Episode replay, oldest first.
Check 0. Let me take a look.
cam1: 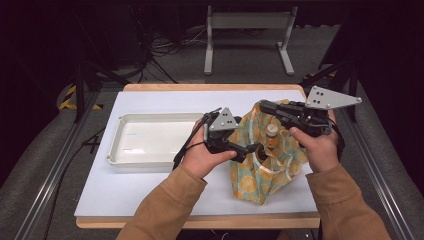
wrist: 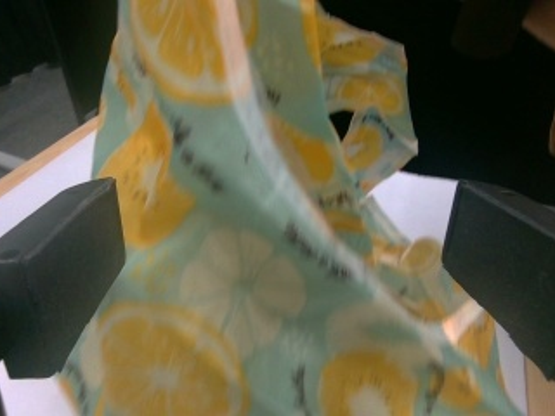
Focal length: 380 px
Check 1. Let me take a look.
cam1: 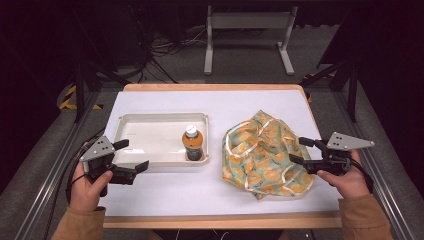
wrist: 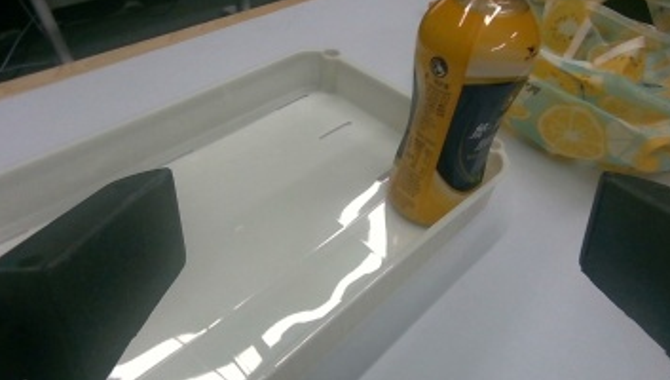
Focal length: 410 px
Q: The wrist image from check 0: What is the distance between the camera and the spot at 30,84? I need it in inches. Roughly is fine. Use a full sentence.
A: The estimated depth of the spot at 30,84 from the camera is 82 in.
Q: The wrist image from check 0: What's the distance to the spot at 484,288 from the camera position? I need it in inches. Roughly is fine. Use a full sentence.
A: The range from the camera to the spot at 484,288 is 3 in.
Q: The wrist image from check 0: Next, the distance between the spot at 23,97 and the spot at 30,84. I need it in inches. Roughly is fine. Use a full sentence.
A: Taking depth into account, the spot at 23,97 and the spot at 30,84 are 7 in apart.
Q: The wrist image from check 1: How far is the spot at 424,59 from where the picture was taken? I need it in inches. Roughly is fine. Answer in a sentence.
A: The camera's distance to the spot at 424,59 comes out to 8 in.
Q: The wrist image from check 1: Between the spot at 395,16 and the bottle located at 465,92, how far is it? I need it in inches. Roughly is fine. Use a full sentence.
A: The vector from the bottle located at 465,92 to the spot at 395,16 has a length of 14 in.
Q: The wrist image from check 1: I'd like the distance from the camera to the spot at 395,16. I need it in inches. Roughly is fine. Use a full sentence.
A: In camera coordinates, the spot at 395,16 has a depth of 20 in.
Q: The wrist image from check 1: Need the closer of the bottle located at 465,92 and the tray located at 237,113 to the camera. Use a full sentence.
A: Looking at the bottle located at 465,92 and the tray located at 237,113, the camera sits closer to the bottle.
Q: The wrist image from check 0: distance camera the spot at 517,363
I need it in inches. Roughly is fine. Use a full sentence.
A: The spot at 517,363 lies at roughly 11 in from the camera.
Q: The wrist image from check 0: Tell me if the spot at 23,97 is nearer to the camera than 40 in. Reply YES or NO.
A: NO
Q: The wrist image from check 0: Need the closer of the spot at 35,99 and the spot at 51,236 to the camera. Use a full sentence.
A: Between the spot at 35,99 and the spot at 51,236, the lens is nearest to the spot at 51,236.
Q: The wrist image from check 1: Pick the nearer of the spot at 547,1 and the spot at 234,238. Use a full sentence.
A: Of the spot at 547,1 and the spot at 234,238, the shallower in depth is the spot at 234,238.
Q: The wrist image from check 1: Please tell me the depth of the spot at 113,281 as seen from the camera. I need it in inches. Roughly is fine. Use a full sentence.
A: The distance from the camera to the spot at 113,281 is 3 in.
